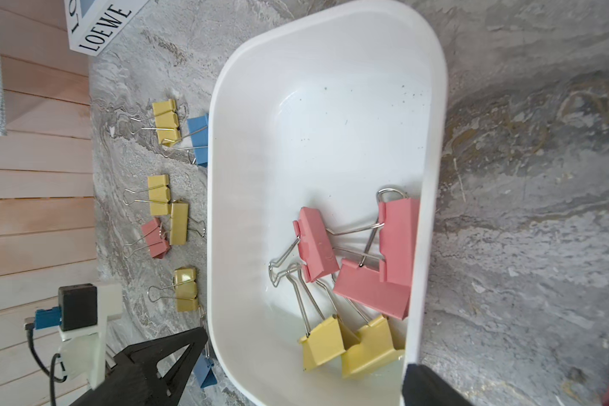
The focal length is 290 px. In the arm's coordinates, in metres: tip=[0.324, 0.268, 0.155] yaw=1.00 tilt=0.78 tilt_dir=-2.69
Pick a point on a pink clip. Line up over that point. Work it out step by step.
Pink clip: at (358, 285)
Spot straight below the gripper: (397, 287)
Gap right in the image ≈ -0.026 m
Gap up in the image ≈ -0.004 m
Image right, in the arm's axes = (cos(yaw), sin(yaw)) = (cos(1.00), sin(1.00)) = (0.540, 0.841)
Image up, in the arm's axes = (-sin(yaw), cos(yaw)) = (-0.841, 0.540)
Move = gap right · image right + gap up · image up = -0.026 · (0.540, 0.841) + (-0.004) · (-0.841, 0.540) = (-0.011, -0.024) m
Goal = tip + move = (0.324, 0.268) + (-0.011, -0.024) = (0.313, 0.244) m
Length of the move = √((-0.011)² + (-0.024)²) = 0.026 m
Lined up before the move (within 0.02 m)? 0.026 ≥ 0.02, so no
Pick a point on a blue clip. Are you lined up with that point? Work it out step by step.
Blue clip: at (196, 125)
Spot straight below the gripper: (397, 287)
Gap right in the image ≈ -0.217 m
Gap up in the image ≈ 0.125 m
Image right, in the arm's axes = (cos(yaw), sin(yaw)) = (cos(1.00), sin(1.00)) = (0.540, 0.841)
Image up, in the arm's axes = (-sin(yaw), cos(yaw)) = (-0.841, 0.540)
Move = gap right · image right + gap up · image up = -0.217 · (0.540, 0.841) + 0.125 · (-0.841, 0.540) = (-0.222, -0.115) m
Goal = tip + move = (0.324, 0.268) + (-0.222, -0.115) = (0.102, 0.153) m
Length of the move = √((-0.222)² + (-0.115)²) = 0.250 m
Lined up (within 0.02 m)? 0.250 ≥ 0.02, so no
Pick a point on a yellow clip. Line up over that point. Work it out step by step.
Yellow clip: at (179, 213)
Spot straight below the gripper: (397, 287)
Gap right in the image ≈ -0.259 m
Gap up in the image ≈ 0.031 m
Image right, in the arm's axes = (cos(yaw), sin(yaw)) = (cos(1.00), sin(1.00)) = (0.540, 0.841)
Image up, in the arm's axes = (-sin(yaw), cos(yaw)) = (-0.841, 0.540)
Move = gap right · image right + gap up · image up = -0.259 · (0.540, 0.841) + 0.031 · (-0.841, 0.540) = (-0.166, -0.201) m
Goal = tip + move = (0.324, 0.268) + (-0.166, -0.201) = (0.158, 0.067) m
Length of the move = √((-0.166)² + (-0.201)²) = 0.261 m
Lined up before the move (within 0.02 m)? 0.261 ≥ 0.02, so no
